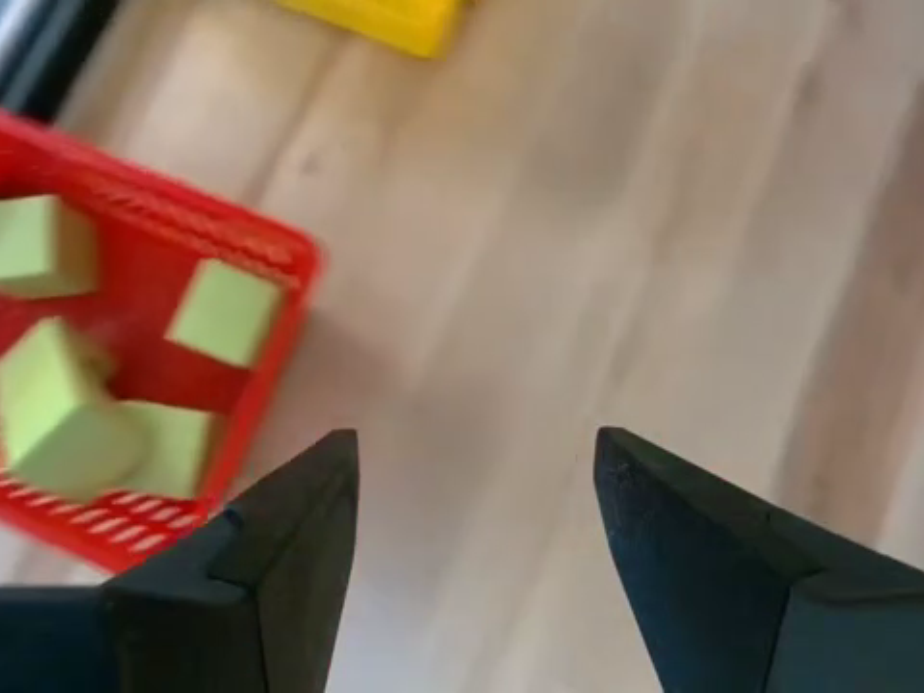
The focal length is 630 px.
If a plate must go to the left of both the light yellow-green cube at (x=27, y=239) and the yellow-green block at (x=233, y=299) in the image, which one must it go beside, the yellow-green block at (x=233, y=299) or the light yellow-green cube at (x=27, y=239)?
the light yellow-green cube
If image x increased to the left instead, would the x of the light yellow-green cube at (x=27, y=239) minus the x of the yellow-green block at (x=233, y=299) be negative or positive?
positive
